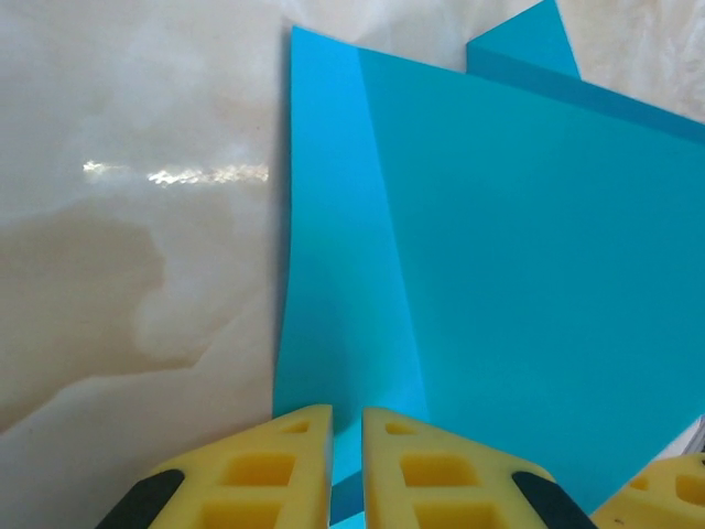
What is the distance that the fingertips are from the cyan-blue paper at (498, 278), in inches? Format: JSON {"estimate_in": 1.7}
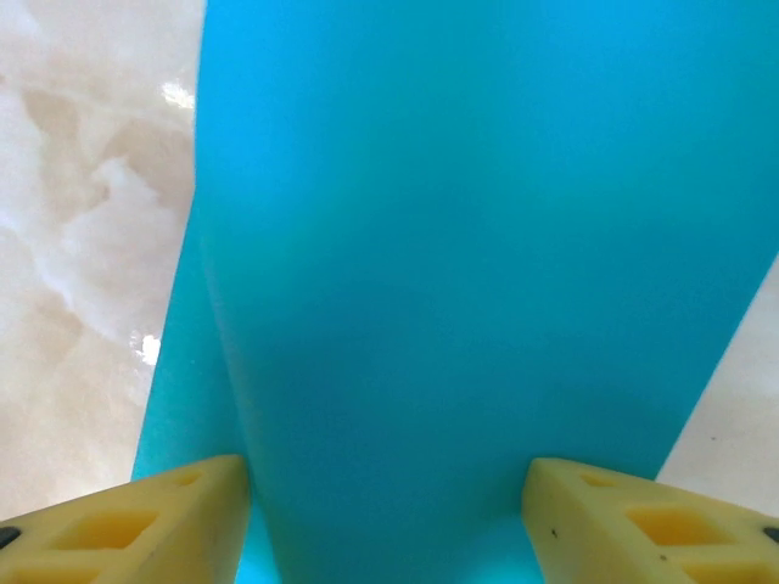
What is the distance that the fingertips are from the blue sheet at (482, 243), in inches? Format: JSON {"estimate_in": 1.9}
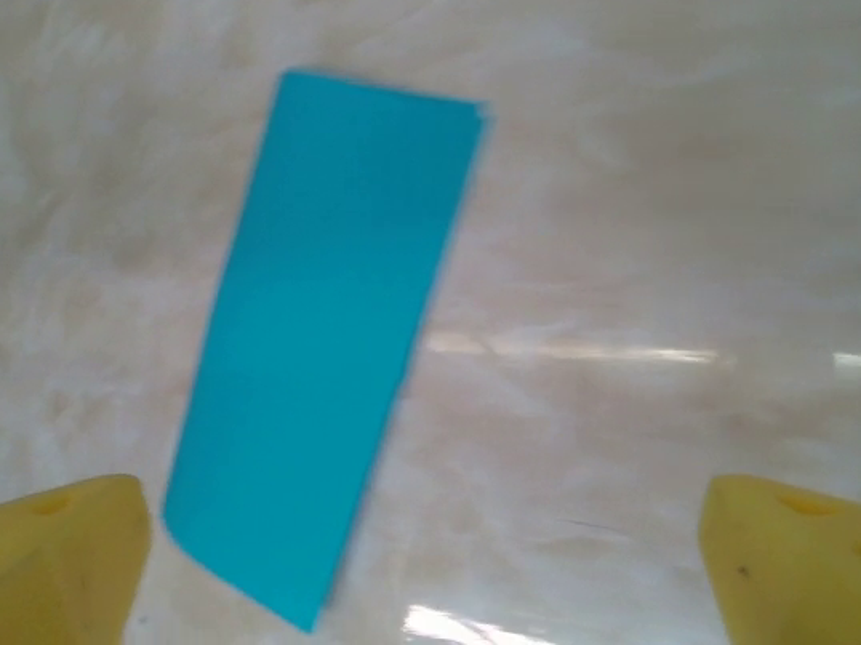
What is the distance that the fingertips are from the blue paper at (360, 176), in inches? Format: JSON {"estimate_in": 6.0}
